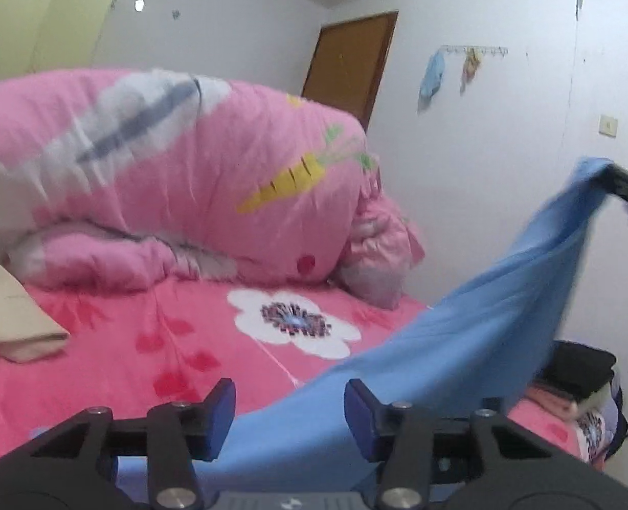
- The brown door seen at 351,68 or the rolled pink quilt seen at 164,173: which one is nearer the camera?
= rolled pink quilt
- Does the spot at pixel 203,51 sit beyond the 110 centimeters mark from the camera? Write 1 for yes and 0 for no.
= 1
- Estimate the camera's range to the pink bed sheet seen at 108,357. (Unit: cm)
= 38.6
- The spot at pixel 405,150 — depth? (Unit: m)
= 2.118
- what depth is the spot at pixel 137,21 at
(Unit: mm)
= 2191
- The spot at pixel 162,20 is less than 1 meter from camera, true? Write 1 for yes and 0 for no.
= 0
